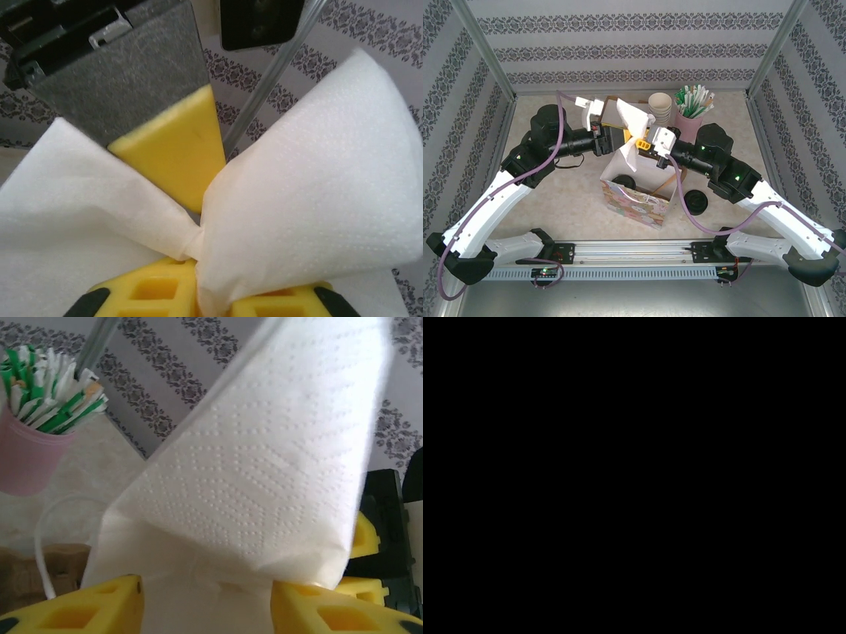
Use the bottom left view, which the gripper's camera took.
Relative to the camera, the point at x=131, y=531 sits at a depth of 0.086 m.
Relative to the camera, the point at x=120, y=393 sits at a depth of 0.844 m.
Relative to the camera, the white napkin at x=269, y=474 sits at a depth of 0.073 m.
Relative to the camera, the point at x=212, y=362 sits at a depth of 0.708 m.
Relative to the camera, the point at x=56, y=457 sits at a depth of 0.476 m.
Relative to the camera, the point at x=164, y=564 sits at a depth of 0.092 m.
